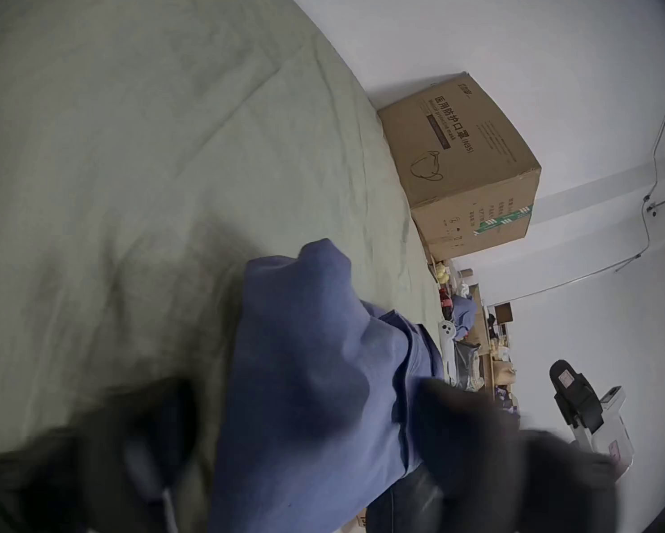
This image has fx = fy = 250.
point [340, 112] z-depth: 41 centimeters
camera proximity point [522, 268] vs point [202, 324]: point [202, 324]
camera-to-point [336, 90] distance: 46 centimeters
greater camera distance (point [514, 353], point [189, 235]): point [514, 353]
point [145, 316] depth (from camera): 8 centimeters
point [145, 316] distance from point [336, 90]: 55 centimeters
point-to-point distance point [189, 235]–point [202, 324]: 4 centimeters
